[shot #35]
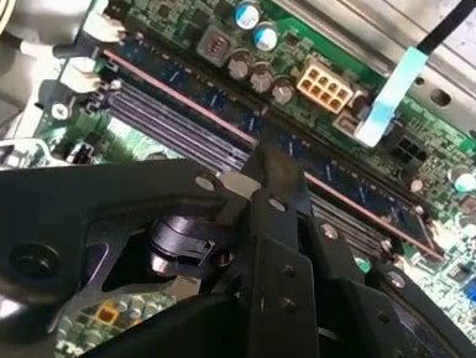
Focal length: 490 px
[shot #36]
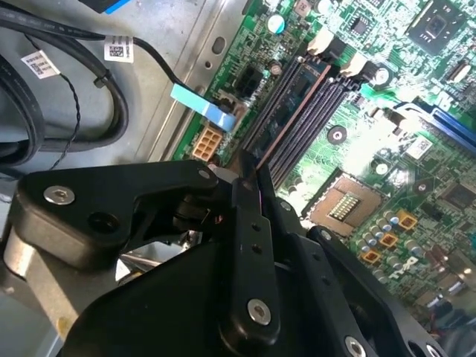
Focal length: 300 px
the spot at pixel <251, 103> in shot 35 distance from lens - 6.9 inches.
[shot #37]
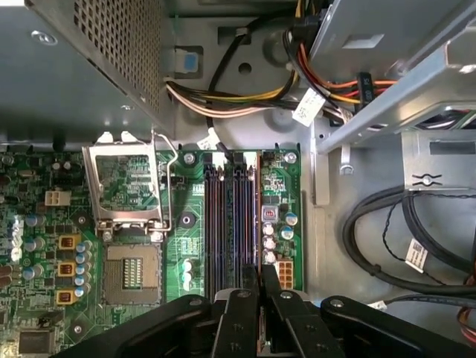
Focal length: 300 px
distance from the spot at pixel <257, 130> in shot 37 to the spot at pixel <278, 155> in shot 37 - 1.1 inches.
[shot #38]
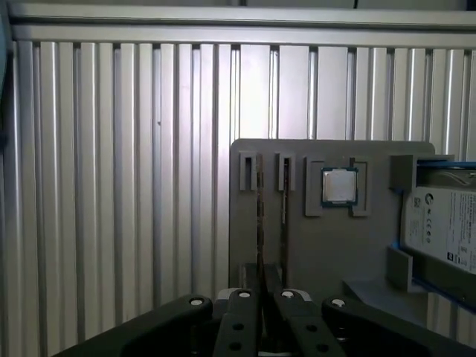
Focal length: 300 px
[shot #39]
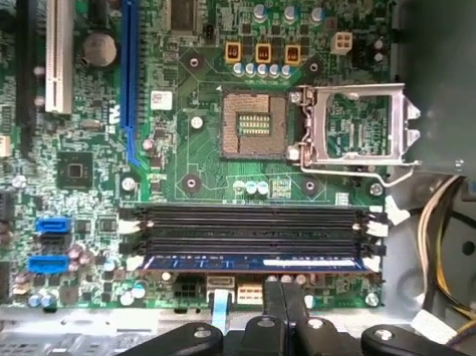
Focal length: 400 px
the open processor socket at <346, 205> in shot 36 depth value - 8.0 inches.
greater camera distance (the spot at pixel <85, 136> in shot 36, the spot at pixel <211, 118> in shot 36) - The spot at pixel <85, 136> in shot 36.
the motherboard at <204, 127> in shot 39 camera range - 9.9 inches.
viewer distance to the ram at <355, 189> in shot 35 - 6.9 inches.
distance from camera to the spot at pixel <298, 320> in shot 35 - 3.1 inches.
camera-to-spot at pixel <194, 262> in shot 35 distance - 4.4 inches.
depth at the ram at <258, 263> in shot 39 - 9.3 inches.
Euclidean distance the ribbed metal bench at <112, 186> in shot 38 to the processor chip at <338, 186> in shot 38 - 8.8 inches.
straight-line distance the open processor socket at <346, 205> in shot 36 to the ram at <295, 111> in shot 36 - 3.2 inches.
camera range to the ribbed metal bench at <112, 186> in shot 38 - 11.6 inches.
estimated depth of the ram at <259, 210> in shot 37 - 7.9 inches.
